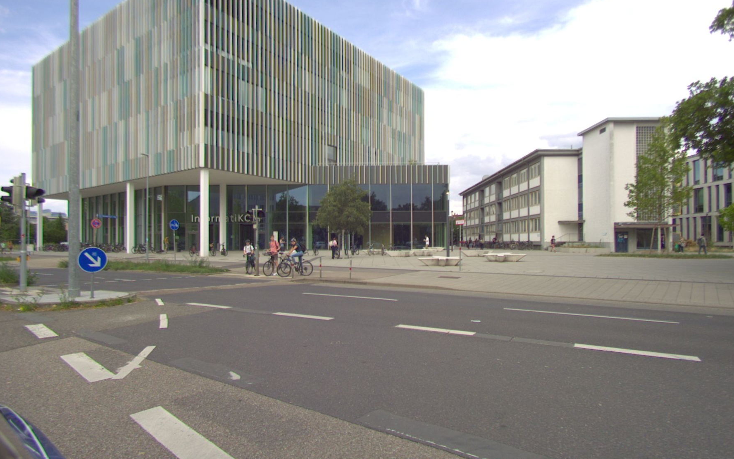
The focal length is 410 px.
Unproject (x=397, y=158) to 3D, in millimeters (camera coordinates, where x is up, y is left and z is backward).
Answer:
(11081, -4897, -67083)

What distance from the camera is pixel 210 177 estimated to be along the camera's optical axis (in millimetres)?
42966

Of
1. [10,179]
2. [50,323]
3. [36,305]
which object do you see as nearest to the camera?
[50,323]

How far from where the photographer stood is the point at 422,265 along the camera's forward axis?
22405 mm

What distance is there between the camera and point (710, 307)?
31.4ft

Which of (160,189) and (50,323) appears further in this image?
(160,189)

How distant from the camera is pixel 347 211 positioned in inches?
1144

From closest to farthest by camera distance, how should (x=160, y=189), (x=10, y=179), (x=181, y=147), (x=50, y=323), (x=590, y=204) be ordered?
(x=50, y=323) < (x=10, y=179) < (x=181, y=147) < (x=590, y=204) < (x=160, y=189)

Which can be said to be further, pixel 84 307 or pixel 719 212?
pixel 719 212

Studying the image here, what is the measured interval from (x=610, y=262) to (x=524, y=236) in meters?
32.4

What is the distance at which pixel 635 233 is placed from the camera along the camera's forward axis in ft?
134

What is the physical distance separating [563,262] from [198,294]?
18502 mm

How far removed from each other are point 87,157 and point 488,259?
169 ft

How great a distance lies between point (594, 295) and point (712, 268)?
986 centimetres

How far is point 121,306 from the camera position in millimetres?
9453

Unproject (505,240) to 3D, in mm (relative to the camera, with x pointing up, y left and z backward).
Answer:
(-1494, -20323, -60746)

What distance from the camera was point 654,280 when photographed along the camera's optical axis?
558 inches

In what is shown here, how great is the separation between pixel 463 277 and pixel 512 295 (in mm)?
4453

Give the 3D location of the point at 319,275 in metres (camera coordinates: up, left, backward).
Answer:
(-1.92, 2.03, -17.53)

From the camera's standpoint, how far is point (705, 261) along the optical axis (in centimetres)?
2034

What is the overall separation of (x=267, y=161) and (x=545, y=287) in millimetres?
36138

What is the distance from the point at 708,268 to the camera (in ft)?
57.5

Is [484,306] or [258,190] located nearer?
[484,306]
